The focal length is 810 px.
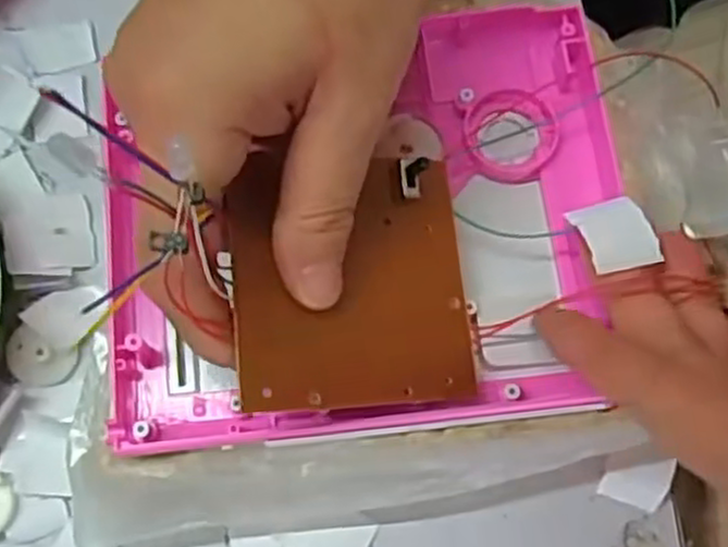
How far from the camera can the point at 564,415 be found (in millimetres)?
239

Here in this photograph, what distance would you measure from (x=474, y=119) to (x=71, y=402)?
0.551 ft

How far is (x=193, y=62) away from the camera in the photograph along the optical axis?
0.180m

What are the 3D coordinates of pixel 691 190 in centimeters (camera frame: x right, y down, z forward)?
(10.9, -2.8, 27.4)

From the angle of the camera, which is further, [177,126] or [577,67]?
[577,67]

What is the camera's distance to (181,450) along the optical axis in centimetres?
23.3

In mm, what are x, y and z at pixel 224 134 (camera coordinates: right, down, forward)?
(-32, -32, 186)

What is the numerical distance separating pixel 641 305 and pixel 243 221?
0.369ft

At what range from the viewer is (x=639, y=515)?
270 mm

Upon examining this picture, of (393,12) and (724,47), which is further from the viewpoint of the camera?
(724,47)

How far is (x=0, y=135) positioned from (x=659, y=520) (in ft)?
0.899

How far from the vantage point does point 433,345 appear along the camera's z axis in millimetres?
239

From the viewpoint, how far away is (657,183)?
27.3 centimetres

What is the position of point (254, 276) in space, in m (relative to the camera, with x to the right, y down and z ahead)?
(-0.030, 0.001, 0.221)

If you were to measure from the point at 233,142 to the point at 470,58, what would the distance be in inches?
4.87

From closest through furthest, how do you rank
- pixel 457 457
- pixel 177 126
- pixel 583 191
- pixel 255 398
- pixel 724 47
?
1. pixel 177 126
2. pixel 255 398
3. pixel 457 457
4. pixel 583 191
5. pixel 724 47

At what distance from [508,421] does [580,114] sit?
0.107m

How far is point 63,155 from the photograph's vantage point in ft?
0.999

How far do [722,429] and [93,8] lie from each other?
10.86 inches

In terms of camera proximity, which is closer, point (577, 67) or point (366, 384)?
point (366, 384)

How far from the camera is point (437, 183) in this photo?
0.252m

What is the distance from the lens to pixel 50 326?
0.275 m

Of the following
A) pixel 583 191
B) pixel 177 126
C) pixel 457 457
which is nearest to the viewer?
pixel 177 126
